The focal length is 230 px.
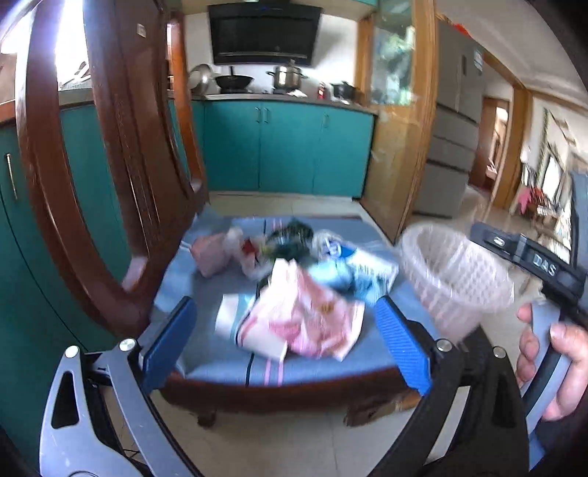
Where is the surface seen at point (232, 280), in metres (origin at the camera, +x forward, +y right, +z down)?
(0.355, -0.085, 0.071)

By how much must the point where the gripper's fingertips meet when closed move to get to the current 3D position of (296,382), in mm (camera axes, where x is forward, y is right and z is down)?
(79, 13, 124)

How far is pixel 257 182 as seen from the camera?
5.569 feet

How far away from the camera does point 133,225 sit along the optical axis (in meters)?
0.23

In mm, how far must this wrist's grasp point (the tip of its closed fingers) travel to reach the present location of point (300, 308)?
123

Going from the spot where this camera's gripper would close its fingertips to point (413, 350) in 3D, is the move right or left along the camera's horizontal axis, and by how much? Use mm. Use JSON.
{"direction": "right", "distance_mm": 49}

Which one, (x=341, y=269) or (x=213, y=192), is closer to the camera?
(x=341, y=269)

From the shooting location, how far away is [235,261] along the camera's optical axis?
0.40 m

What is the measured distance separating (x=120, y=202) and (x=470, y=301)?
50.3 centimetres

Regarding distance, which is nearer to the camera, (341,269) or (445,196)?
(341,269)

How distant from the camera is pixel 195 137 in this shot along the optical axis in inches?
17.22

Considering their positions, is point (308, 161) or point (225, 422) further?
point (308, 161)

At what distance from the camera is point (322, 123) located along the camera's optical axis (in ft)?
4.86

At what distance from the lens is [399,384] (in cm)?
24.9

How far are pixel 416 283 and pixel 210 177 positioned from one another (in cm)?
162.1

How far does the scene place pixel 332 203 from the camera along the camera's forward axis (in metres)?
1.77

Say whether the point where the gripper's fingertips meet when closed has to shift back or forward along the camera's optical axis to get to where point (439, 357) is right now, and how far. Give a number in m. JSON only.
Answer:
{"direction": "back", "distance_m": 0.074}

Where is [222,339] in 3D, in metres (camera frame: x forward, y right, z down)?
(0.259, -0.079, 0.132)

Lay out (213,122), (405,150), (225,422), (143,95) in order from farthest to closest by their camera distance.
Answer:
1. (213,122)
2. (405,150)
3. (225,422)
4. (143,95)

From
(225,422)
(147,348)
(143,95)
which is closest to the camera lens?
(147,348)

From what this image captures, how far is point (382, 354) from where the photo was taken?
9.33 inches

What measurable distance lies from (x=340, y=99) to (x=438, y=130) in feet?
2.90

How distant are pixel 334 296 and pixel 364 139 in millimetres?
1628

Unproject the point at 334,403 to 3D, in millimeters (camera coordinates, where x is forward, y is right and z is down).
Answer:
(247, 70, 235)

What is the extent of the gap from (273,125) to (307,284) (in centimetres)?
148.9

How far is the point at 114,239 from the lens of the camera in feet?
1.85

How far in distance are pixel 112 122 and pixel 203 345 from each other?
0.942 feet
